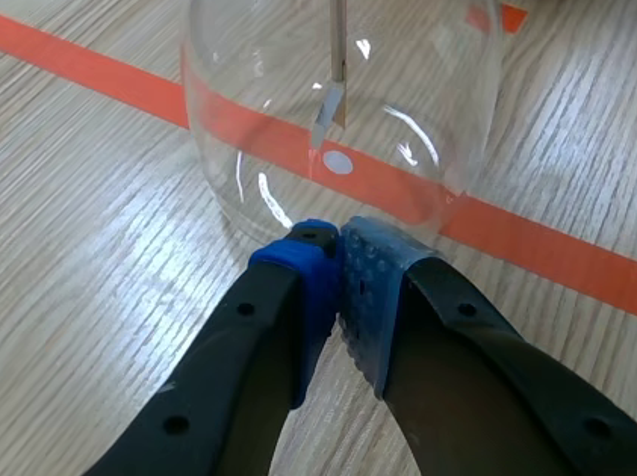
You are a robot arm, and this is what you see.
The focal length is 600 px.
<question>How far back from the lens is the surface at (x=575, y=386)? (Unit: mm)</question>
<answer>85 mm</answer>
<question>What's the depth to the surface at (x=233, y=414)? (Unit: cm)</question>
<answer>8.0 cm</answer>
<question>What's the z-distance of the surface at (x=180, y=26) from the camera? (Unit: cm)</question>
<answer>27.2 cm</answer>
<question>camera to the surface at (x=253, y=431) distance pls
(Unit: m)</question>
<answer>0.093 m</answer>
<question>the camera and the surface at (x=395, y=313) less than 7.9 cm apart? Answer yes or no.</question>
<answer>No</answer>
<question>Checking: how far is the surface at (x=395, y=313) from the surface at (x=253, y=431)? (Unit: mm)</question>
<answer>40 mm</answer>
